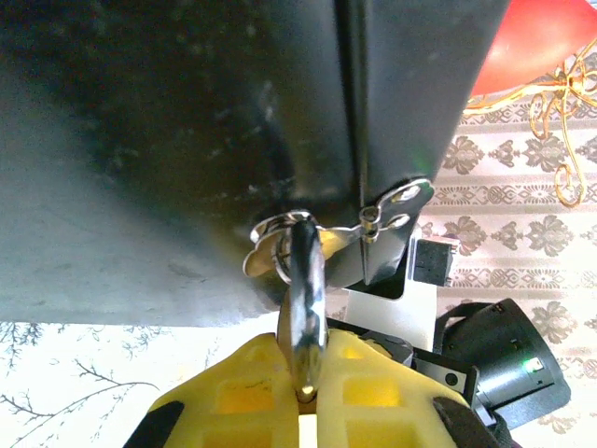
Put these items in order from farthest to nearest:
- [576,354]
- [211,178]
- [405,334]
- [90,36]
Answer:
[576,354] → [405,334] → [211,178] → [90,36]

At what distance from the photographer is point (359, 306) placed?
203 millimetres

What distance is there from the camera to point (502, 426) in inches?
8.82

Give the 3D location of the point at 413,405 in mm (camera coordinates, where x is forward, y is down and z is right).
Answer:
(61, 31, 19)

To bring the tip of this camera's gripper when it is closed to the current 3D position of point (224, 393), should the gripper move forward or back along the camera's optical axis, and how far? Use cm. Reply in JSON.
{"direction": "back", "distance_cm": 2.5}

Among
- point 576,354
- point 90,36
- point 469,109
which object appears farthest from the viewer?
point 576,354

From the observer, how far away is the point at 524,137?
618 mm

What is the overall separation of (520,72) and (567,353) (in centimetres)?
54.1

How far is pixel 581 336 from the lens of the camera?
0.582 m

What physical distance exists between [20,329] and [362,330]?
0.152 m

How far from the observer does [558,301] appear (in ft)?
1.941

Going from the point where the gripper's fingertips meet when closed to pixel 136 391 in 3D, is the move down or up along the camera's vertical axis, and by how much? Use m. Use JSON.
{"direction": "down", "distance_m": 0.060}

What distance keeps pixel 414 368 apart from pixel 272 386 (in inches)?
5.48

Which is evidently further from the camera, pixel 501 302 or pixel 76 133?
pixel 501 302

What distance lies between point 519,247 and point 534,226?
4.4 cm

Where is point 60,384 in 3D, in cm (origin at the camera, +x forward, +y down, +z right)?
(15.4, 6.8, -10.3)

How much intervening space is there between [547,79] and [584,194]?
34.9cm

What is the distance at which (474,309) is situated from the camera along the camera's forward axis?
0.849 ft

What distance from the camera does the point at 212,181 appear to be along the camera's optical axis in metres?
0.067

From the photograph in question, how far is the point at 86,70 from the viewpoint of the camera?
0.042m

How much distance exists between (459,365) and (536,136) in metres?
0.580

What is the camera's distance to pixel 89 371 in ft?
0.557

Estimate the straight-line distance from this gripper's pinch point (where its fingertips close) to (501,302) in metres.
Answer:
0.203

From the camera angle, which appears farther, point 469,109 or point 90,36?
point 469,109

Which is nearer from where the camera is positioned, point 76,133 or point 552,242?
point 76,133

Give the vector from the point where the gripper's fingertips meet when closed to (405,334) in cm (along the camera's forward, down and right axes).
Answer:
(10.4, 2.6, 5.5)

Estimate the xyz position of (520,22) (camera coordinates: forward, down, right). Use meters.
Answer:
(0.225, -0.126, 0.137)
